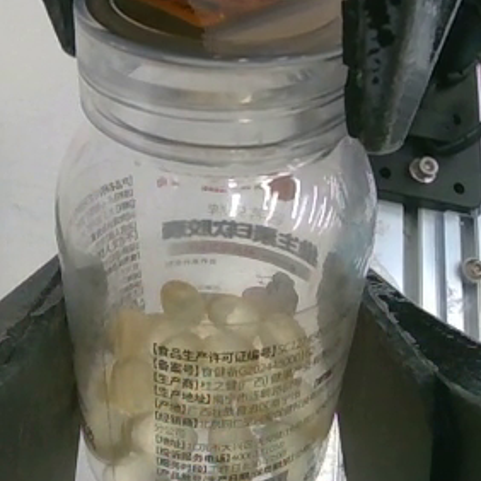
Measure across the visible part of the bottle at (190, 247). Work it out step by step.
Physical span ~ 4.7 cm
Endpoints: (60, 247), (370, 247)
Apparent span = 370 - 60 = 310 px
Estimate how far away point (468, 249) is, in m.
0.33
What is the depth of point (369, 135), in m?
0.08
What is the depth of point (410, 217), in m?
0.33
